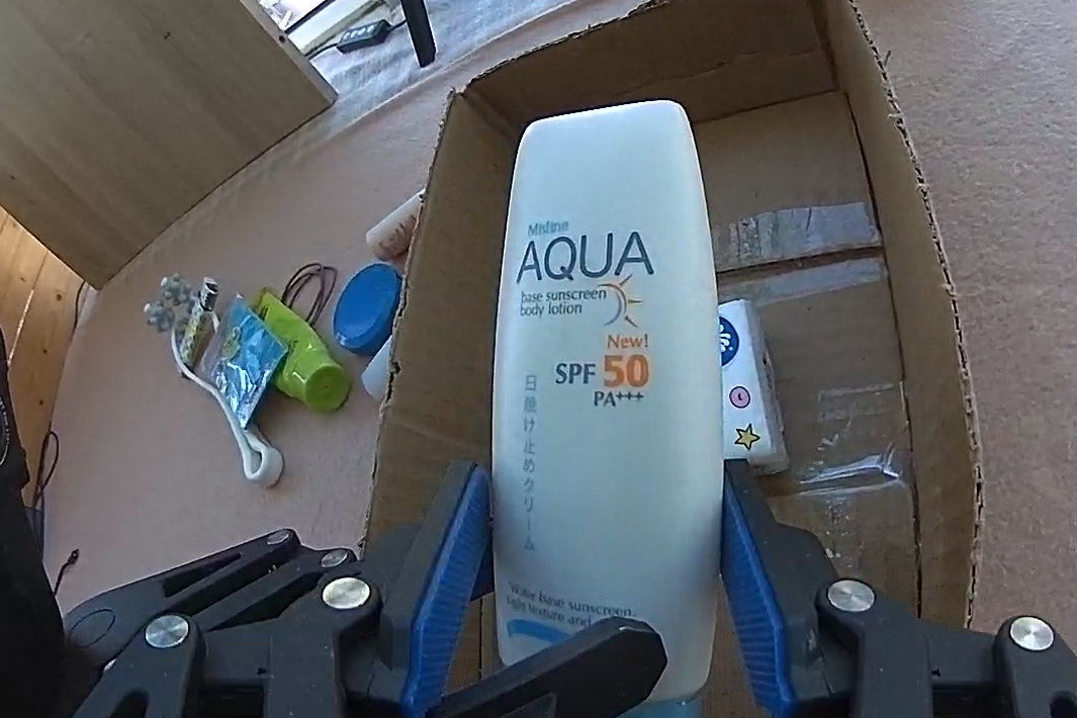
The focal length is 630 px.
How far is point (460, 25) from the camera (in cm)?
42.5
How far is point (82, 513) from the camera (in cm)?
46.2
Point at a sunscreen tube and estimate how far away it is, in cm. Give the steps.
Pixel: (606, 381)
Endpoints: (494, 455), (721, 455)
Size in the image = 721 - 494 = 227 px
True size ≈ 4.2 cm
Depth = focal length × true size / size in the image = 630 × 4.2 / 227 = 11.7 cm
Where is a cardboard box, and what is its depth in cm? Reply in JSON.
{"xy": [825, 236], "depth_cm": 21.5}
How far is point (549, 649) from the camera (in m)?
0.09
